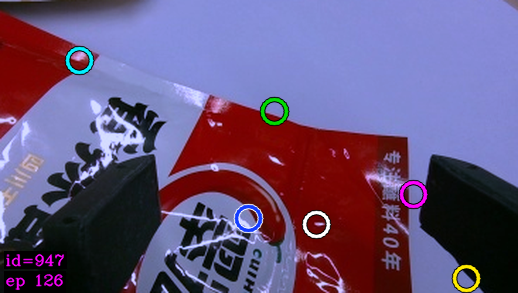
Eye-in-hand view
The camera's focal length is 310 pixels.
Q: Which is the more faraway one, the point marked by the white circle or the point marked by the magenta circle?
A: the point marked by the magenta circle
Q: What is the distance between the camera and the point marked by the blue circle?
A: around 12.5 centimetres
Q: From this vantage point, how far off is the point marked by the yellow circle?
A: around 14.0 centimetres
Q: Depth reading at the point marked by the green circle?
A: around 16.6 centimetres
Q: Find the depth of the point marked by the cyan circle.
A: around 15.0 centimetres
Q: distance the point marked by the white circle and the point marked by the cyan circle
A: around 13.5 centimetres
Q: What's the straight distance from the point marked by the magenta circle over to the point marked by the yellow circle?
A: around 4.3 centimetres
